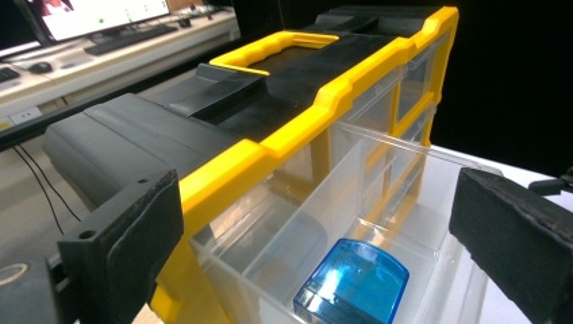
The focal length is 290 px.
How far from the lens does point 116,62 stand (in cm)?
117.0

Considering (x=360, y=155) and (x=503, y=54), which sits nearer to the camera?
(x=360, y=155)

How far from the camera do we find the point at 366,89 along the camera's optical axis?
0.22 m

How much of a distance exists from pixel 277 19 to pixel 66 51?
0.93m

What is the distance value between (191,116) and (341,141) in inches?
4.00

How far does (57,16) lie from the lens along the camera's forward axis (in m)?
1.27

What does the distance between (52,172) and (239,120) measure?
136.5 cm

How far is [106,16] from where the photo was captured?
1418 millimetres

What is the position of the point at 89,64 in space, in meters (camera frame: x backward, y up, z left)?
(-1.135, 0.383, 0.767)

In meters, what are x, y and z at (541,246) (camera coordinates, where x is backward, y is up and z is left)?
(-0.064, -0.019, -0.056)

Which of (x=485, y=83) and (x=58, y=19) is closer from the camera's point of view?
(x=485, y=83)

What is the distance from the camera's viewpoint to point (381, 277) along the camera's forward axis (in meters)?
0.18

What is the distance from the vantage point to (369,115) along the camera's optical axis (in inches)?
9.96

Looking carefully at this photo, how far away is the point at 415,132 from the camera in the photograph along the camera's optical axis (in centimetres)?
35.5

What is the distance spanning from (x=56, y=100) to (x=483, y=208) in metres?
1.34

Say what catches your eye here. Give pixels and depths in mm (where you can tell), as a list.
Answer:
- keyboard [127, 39]: 1350 mm
- blue block [352, 284]: 174 mm
- monitor [102, 15]: 1403 mm
- drawer [379, 203]

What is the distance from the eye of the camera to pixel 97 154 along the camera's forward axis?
158 mm

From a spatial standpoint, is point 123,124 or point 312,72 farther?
point 312,72
